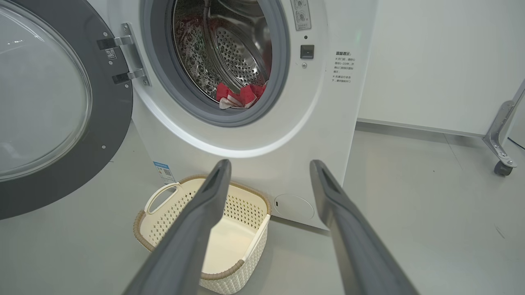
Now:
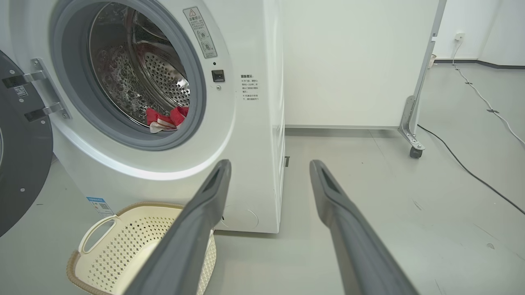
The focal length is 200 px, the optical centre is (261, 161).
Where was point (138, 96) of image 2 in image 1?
[207, 71]
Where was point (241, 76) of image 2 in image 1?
[336, 53]
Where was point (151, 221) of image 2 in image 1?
hidden
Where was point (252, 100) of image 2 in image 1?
[343, 82]
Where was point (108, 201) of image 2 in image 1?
[171, 168]
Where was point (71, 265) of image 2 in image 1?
[137, 222]
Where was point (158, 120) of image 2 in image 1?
[228, 96]
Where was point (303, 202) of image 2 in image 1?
[359, 202]
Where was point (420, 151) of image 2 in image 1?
[509, 169]
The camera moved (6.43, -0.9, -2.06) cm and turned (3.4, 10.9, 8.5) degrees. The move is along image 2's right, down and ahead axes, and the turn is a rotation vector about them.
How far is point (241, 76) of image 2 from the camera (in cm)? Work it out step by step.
Match in image 1: (336, 53)
Lens distortion: small
Without the rotation = (336, 53) rotated by (-3.4, -10.9, -8.5) degrees = (279, 66)
Disparity in x = 279 - 241 = 38 px
Pixels from centre = 279 - 261 = 18 px
Depth = (focal length * move right - pixels from centre * move ahead) / disparity = (200 * 6.43 - 18 * (-2.06)) / 38 = (1286 - (-37.08)) / 38 = 1323.08 / 38 = 34.8 cm
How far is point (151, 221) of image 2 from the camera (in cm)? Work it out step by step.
Match in image 1: hidden, so can't triangulate
Depth: about 56.8 cm
